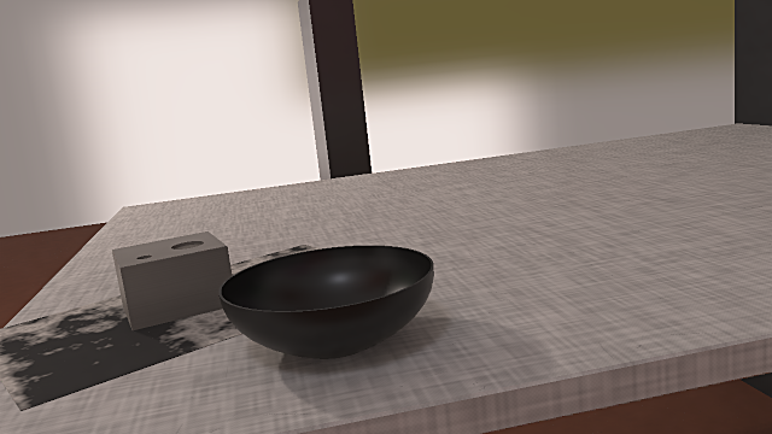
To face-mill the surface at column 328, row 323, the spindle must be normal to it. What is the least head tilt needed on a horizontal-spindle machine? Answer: Approx. 13 deg.
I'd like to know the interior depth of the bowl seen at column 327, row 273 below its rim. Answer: Approx. 5.4 centimetres.
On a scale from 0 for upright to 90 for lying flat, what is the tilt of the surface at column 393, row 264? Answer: Approx. 20 deg.
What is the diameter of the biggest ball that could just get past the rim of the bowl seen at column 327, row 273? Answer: Approx. 16.0 centimetres.
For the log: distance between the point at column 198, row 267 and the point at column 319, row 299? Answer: Approx. 12.6 centimetres.
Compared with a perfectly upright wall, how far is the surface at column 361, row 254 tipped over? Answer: Approx. 9 deg.
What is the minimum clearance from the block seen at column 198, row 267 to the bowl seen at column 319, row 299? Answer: Approx. 7.5 centimetres.
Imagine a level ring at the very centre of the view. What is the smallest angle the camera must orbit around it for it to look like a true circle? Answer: Approx. 78 deg.
